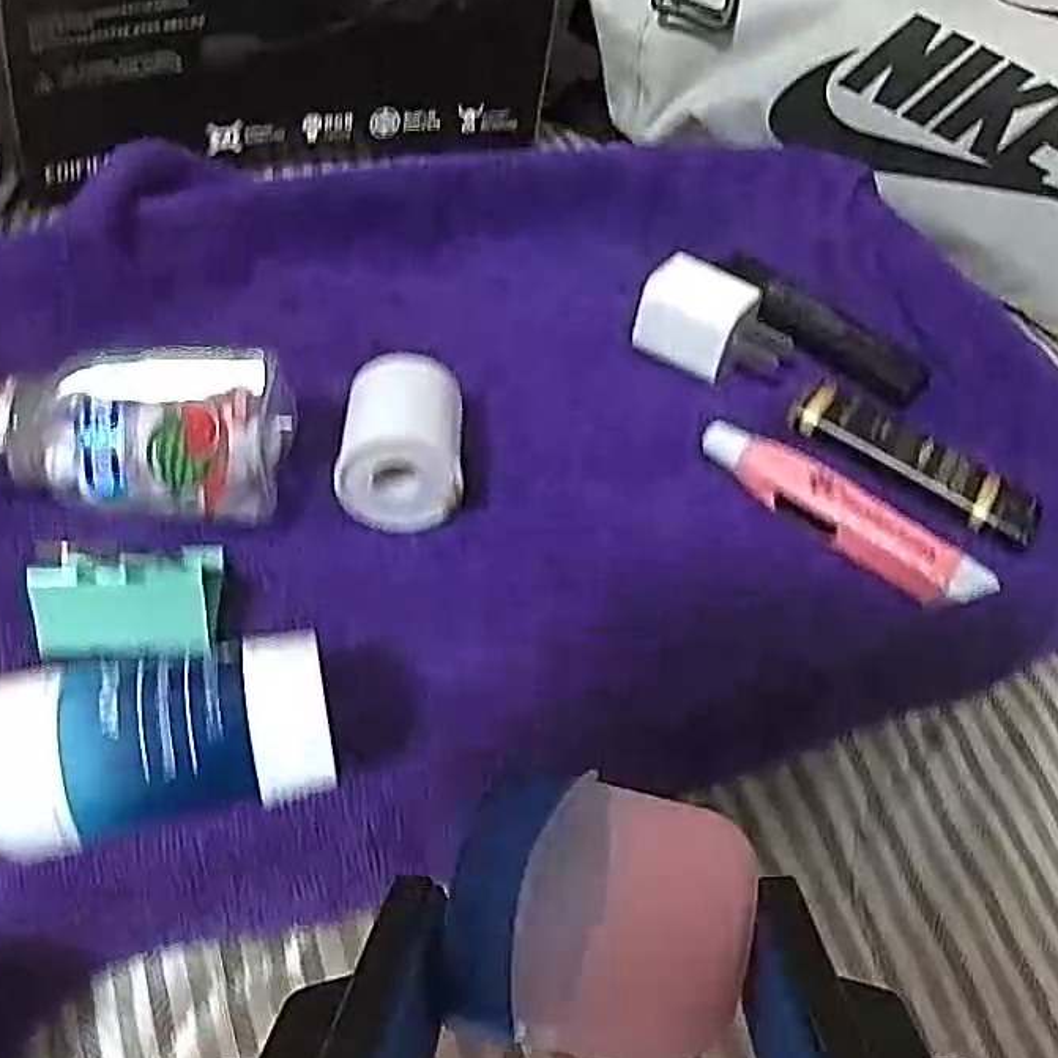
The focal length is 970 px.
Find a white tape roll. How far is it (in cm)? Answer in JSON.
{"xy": [399, 443], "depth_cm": 21.5}
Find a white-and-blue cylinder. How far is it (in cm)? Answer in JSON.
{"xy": [136, 740], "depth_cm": 15.1}
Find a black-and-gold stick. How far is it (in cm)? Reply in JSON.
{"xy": [916, 459], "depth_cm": 26.3}
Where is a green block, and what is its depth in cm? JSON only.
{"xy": [128, 606], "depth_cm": 18.8}
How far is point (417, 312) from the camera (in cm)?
27.9
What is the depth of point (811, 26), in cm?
30.1
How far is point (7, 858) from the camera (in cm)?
14.3
